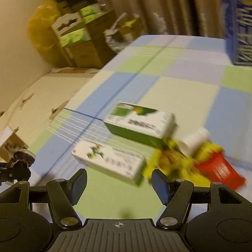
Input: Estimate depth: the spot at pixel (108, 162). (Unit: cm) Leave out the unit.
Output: 24.9
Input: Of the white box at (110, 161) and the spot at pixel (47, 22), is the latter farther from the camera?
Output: Yes.
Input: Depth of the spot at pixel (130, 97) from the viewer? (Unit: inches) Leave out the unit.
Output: 15.0
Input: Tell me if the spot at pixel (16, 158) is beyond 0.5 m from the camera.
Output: No.
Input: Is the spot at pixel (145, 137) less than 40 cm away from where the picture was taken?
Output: Yes.
